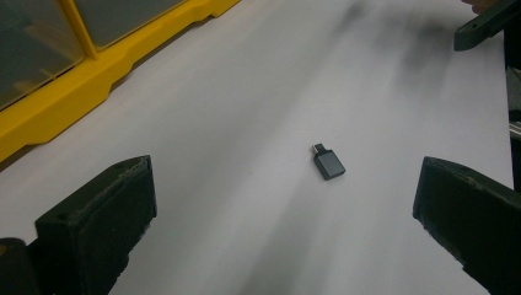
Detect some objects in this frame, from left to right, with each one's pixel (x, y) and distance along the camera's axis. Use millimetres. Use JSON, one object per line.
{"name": "yellow plastic organizer case", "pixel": [60, 59], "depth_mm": 165}
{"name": "black USB adapter", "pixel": [327, 162], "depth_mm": 180}

